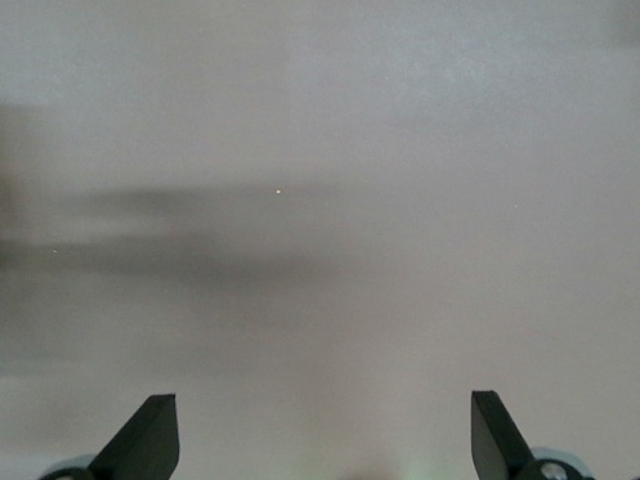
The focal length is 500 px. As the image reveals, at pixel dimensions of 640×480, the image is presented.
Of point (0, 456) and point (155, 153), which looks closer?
point (155, 153)

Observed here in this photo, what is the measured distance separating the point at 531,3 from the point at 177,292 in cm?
58.2

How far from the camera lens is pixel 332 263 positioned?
2.183 feet

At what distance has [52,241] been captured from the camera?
2.292ft

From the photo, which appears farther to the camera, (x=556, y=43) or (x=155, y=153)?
(x=155, y=153)

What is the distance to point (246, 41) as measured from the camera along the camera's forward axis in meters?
0.603

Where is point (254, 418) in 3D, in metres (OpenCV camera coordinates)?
(-0.094, 0.259, 0.740)

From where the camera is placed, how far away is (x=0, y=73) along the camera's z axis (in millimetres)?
645

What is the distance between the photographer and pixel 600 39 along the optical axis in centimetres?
55.6

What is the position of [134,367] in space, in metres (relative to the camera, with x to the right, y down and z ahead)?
(-0.263, 0.181, 0.737)

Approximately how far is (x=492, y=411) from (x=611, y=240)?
0.587m

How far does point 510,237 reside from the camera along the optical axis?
630 millimetres

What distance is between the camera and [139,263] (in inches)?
27.32

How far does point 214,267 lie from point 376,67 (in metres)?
0.335

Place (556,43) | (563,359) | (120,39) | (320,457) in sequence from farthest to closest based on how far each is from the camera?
(320,457)
(563,359)
(120,39)
(556,43)

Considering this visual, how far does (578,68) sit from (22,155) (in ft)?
2.333

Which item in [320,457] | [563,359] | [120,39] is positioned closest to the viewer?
[120,39]

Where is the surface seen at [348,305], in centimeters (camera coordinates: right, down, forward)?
(3.9, 8.8, 67.9)

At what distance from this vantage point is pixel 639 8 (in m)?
0.543

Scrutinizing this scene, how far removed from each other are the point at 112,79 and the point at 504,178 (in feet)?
1.661

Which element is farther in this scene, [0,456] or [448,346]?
[0,456]

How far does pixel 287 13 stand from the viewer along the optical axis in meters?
0.589

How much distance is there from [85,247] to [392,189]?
0.419 m
